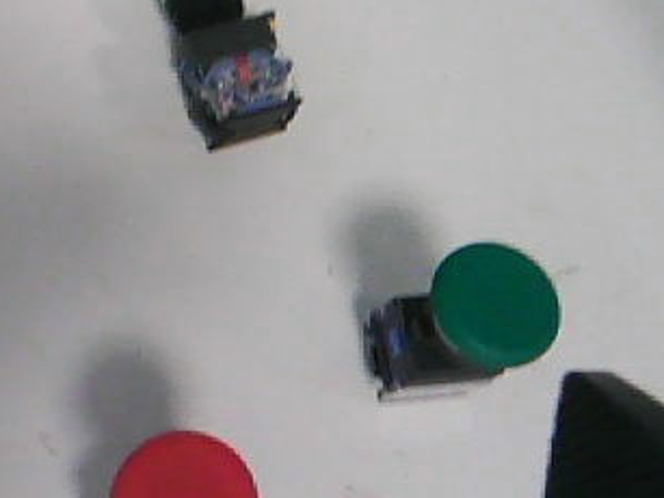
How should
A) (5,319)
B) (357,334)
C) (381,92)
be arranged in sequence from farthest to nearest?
(381,92)
(357,334)
(5,319)

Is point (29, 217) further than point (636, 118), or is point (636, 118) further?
point (636, 118)

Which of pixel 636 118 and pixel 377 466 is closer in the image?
pixel 377 466

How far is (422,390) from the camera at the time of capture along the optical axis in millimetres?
357

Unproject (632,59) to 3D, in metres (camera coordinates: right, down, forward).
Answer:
(0.125, -0.079, 0.453)

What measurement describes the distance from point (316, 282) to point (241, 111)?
0.07 metres

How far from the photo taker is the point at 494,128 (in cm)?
42.6

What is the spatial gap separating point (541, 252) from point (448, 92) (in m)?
0.07

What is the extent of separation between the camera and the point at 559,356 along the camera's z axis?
39.8 cm

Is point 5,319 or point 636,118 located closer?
point 5,319

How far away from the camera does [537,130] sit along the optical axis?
1.411 feet

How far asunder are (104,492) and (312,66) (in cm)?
18.1

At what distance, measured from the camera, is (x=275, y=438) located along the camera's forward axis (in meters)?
0.36

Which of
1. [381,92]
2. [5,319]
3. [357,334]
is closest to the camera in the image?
[5,319]

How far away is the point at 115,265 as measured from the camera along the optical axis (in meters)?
0.37

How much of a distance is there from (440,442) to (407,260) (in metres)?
0.07

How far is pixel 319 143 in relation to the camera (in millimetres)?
406

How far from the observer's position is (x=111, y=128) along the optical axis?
38.9 cm

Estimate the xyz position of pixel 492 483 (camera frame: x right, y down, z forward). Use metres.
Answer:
(0.054, 0.079, 0.376)

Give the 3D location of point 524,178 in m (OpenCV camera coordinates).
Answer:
(0.075, -0.028, 0.421)

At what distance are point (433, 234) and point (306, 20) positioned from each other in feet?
0.33

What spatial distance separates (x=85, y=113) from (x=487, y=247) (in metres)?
0.16

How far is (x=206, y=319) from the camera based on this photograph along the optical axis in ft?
1.22
